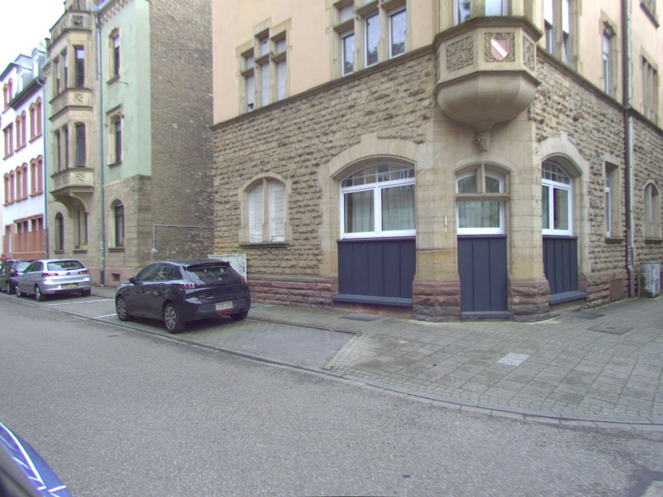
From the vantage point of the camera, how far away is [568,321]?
7844 mm

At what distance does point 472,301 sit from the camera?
8.16 metres

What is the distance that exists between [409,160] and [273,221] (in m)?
4.62

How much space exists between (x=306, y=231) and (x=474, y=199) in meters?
4.25

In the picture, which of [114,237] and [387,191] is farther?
[114,237]

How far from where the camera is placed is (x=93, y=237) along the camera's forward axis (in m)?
19.9

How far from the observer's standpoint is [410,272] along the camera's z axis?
863cm

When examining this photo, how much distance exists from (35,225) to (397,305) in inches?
1106

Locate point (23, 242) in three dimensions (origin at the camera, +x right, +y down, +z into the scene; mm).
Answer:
(-20736, -358, 28998)

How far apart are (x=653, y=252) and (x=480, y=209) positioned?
8.53m

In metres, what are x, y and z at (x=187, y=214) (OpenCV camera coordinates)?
(-6.35, -1.46, 18.63)

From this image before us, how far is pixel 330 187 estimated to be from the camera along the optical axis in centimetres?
998

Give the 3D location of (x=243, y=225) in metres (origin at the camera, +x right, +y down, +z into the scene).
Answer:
(-2.60, -0.67, 12.38)

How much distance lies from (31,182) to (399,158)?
2837 cm

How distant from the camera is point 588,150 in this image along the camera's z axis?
9.78m

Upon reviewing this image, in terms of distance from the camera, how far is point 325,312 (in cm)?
982

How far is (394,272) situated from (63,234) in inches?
912

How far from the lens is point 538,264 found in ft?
26.3

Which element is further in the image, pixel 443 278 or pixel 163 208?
pixel 163 208

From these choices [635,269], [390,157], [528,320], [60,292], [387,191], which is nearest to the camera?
[528,320]

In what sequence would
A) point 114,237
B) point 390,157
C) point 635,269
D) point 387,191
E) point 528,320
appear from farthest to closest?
point 114,237 → point 635,269 → point 387,191 → point 390,157 → point 528,320

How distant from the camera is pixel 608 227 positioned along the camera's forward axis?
10787 mm

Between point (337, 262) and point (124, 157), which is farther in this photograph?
point (124, 157)
